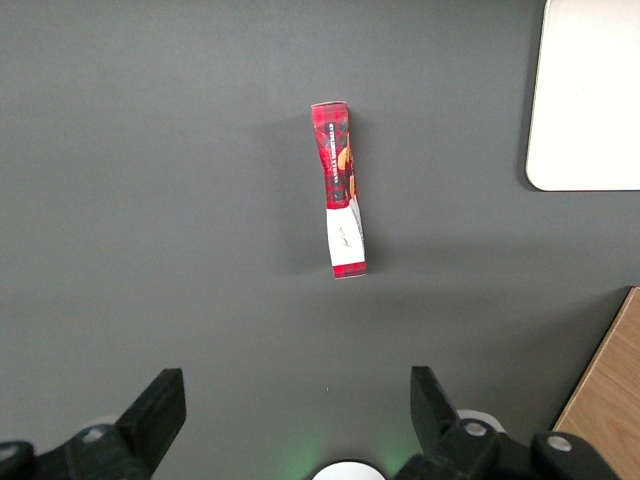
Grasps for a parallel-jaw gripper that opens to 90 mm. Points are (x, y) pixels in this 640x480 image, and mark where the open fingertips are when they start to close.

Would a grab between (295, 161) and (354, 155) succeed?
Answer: No

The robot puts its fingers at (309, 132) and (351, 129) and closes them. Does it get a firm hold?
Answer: No

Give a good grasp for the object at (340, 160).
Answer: [[317, 193], [358, 188]]

